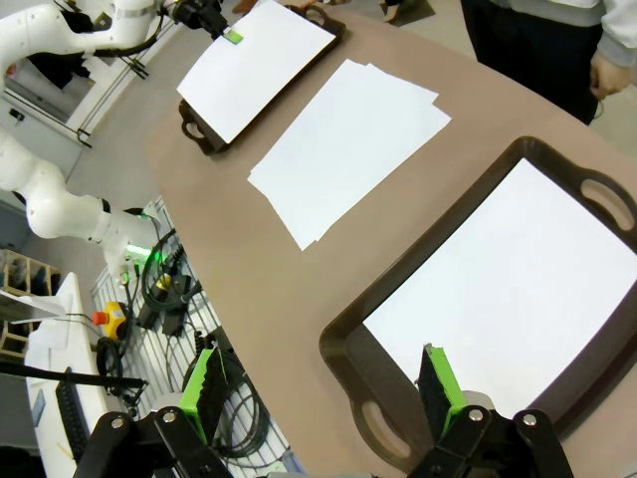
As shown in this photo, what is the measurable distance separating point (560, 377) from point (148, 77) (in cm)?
401.6

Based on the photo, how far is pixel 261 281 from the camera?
548 mm

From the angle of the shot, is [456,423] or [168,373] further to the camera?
[168,373]

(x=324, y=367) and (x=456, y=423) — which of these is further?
(x=324, y=367)

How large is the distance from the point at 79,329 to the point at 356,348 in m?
0.967

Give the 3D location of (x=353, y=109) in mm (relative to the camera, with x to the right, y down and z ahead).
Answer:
(56, -231, 573)

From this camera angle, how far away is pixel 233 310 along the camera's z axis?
55.6 centimetres

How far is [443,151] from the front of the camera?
47.2 cm

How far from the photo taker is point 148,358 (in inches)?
32.36

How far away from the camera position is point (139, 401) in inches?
30.09

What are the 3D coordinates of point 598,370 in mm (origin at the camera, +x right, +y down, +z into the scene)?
(301, 134, 288)

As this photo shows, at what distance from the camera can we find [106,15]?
2.722 metres

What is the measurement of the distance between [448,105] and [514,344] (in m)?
0.352

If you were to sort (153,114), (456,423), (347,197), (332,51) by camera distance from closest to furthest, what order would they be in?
(456,423)
(347,197)
(332,51)
(153,114)

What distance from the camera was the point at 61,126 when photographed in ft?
10.493

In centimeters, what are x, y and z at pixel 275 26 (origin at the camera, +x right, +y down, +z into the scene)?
(-9.5, -46.1, 65.1)

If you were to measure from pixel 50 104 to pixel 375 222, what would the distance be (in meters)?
4.300

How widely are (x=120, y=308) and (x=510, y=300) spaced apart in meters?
0.935

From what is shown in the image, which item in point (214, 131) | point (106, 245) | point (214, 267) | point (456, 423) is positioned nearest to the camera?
point (456, 423)

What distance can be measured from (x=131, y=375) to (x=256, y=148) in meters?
0.686

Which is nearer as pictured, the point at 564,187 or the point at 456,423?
the point at 456,423

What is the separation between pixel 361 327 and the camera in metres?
0.440

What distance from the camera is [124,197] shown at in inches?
100.00
